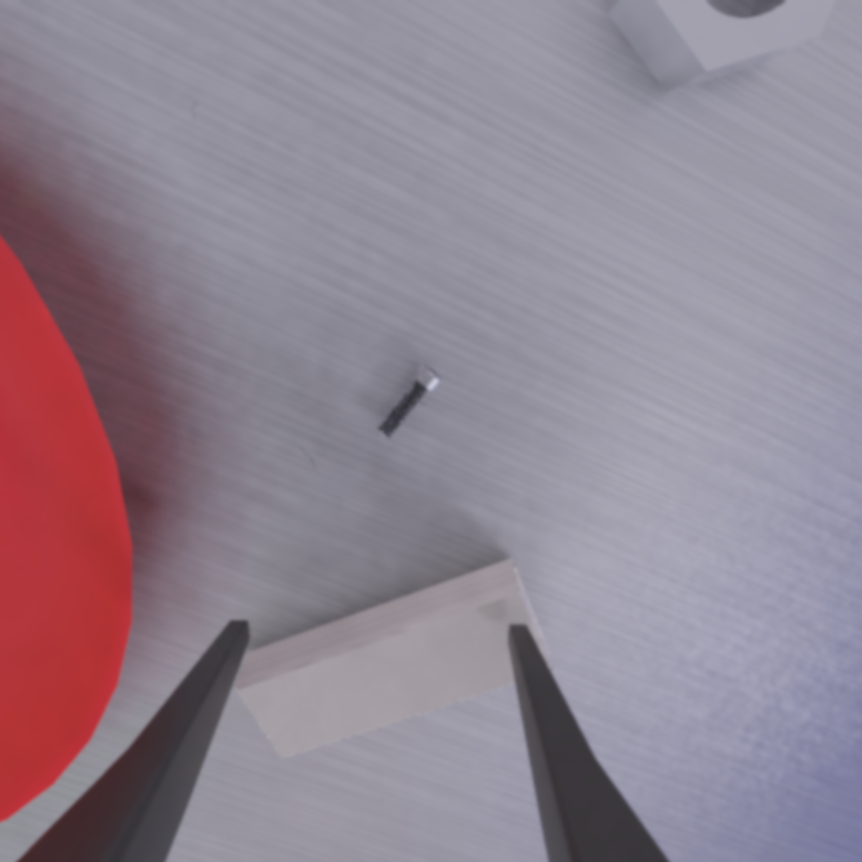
> remaining TCP advance to point <692, 809>? Report lengths in centimeters. No need to be exact.
2
> In the wrist camera image, what side-to-side and up-down translation aligns the tool tip with the block? Report lengths in centimeters. No need to be exact.
0 to the right, 1 down
> Along the gripper's forward direction, how far do the fingertips have left to point <690, 824>? Report lengths in centimeters. No need to be exact.
2
> How far apart are the jaw tips and the bolt? Report lengths in centimeters. No need to be exact.
6
> What's the forward offset of point <707, 573> from the fingertips along the tool axis? Report lengths in centimeters. No need to be exact.
2
